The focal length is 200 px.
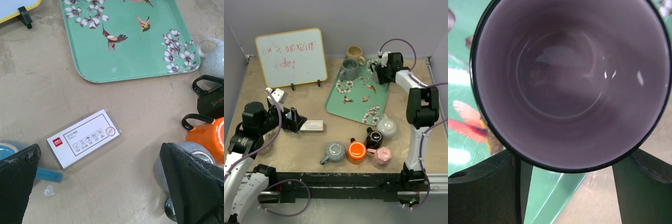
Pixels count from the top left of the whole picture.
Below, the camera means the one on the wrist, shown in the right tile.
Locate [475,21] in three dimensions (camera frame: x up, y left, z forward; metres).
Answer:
(0.069, 0.064, 0.159)

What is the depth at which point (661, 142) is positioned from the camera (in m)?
0.195

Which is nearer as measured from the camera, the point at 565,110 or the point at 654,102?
the point at 654,102

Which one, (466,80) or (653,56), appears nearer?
(653,56)

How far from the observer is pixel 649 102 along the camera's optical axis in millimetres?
90

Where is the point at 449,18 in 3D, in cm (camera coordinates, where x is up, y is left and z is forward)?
(7.0, 8.3, 15.8)

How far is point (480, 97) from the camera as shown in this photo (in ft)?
0.262

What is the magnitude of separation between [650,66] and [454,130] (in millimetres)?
159

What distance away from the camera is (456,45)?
16.2 centimetres

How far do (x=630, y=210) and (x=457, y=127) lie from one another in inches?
5.82

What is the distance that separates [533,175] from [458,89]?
0.317 feet

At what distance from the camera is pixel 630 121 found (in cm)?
9.5

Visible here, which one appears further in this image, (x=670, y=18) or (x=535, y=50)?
(x=670, y=18)

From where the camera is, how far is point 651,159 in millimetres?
90

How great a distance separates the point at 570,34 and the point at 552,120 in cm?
5.2

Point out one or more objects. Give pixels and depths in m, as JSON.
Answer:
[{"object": "mug", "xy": [570, 84], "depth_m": 0.127}]

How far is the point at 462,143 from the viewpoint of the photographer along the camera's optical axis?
0.177 meters

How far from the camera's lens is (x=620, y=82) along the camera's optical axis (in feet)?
0.359
